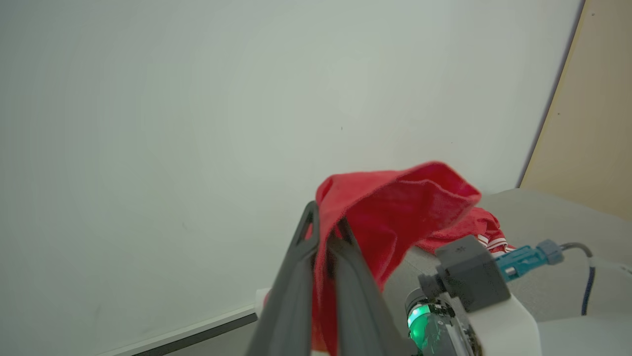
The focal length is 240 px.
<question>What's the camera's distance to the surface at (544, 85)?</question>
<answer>I'd say 108 centimetres.</answer>
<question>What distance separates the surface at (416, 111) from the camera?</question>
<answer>Approximately 79 centimetres.</answer>
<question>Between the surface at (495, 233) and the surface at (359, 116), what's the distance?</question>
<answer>About 44 centimetres, straight-line.</answer>
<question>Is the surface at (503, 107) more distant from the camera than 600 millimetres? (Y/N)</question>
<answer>Y</answer>
